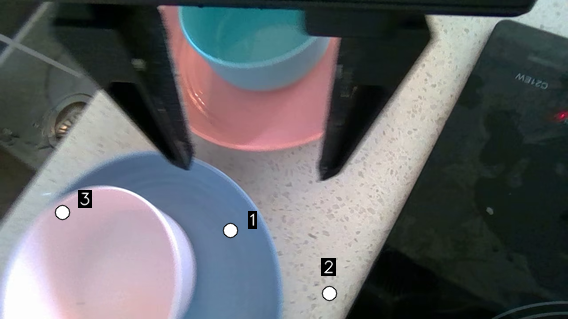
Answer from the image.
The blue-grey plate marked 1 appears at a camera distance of 195 millimeters.
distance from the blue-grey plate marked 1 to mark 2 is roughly 77 millimeters
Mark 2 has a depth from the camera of 182 millimeters.
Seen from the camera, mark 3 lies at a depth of 186 millimeters.
